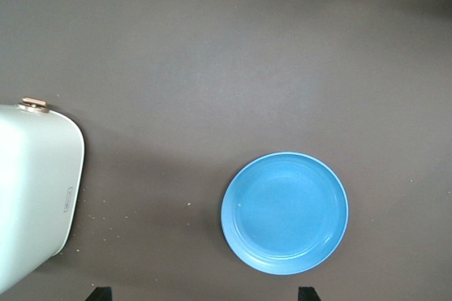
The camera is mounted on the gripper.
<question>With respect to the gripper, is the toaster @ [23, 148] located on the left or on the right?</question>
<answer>Left</answer>
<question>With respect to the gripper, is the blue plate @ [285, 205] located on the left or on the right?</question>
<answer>Right</answer>
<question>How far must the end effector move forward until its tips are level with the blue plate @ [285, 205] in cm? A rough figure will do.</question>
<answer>Around 34 centimeters</answer>
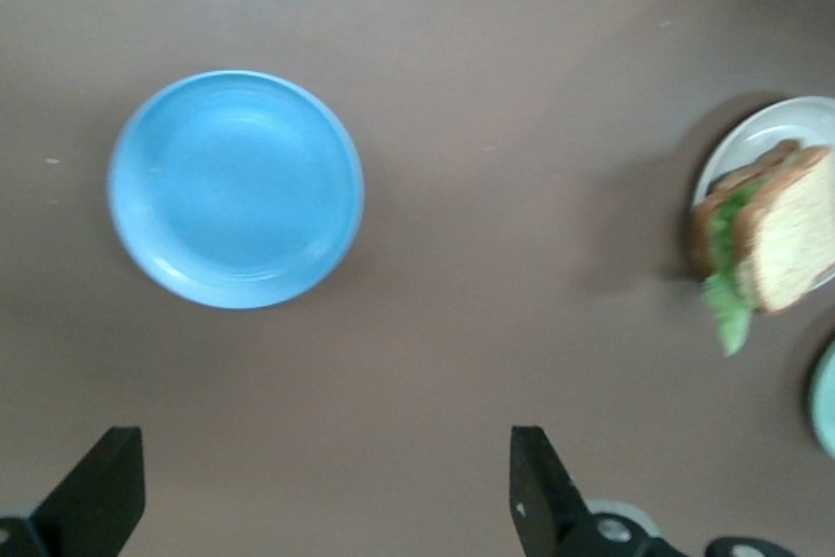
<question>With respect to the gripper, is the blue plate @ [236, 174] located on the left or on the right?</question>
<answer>Left</answer>
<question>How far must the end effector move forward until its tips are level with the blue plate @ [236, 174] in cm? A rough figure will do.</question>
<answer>Around 36 centimeters</answer>
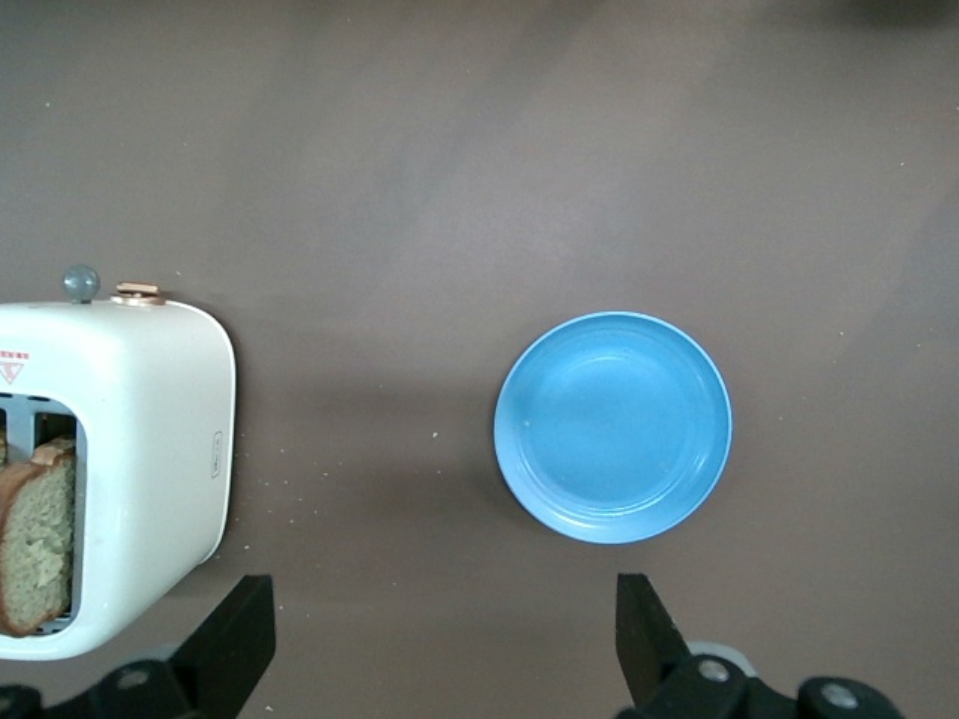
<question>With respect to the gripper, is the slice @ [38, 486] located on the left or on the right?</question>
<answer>Left</answer>
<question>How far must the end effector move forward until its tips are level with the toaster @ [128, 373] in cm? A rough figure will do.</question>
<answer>Around 19 centimeters</answer>
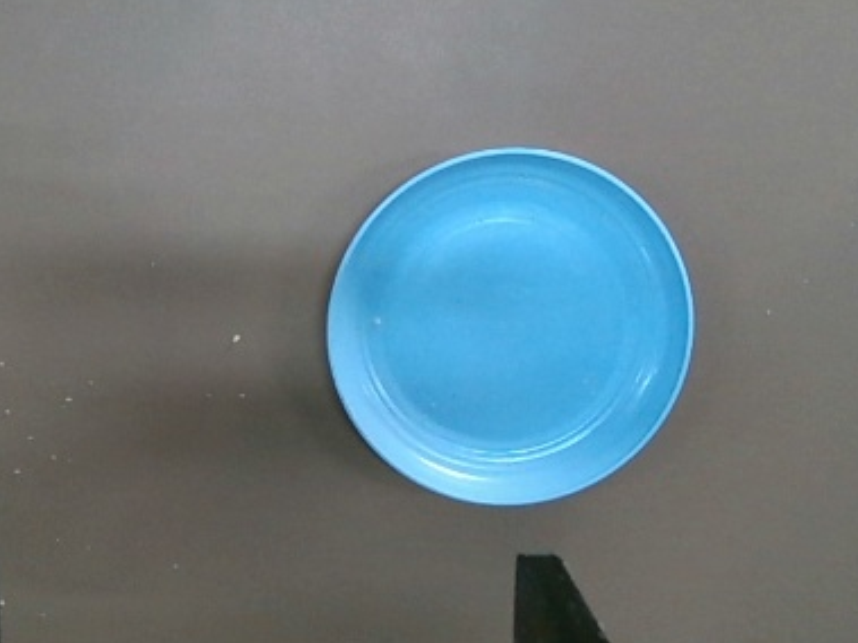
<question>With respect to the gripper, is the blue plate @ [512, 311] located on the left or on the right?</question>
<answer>Right</answer>
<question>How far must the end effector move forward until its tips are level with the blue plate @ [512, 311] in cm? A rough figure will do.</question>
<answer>Around 33 centimeters</answer>
